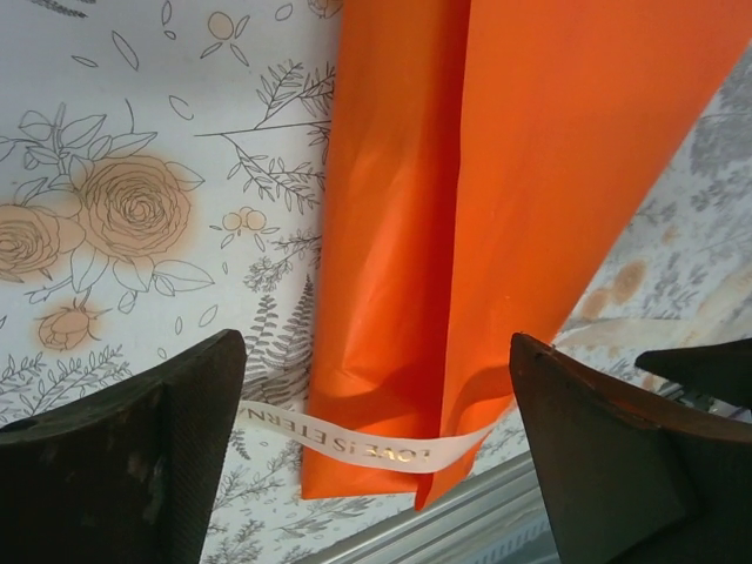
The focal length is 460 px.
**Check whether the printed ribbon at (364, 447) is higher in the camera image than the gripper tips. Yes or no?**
No.

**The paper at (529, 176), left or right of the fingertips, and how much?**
Roughly 72 mm right for the paper at (529, 176).

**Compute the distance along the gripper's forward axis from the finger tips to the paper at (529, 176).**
96 mm forward.

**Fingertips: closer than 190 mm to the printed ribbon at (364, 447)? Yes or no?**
Yes

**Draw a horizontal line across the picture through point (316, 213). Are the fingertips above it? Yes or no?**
No.

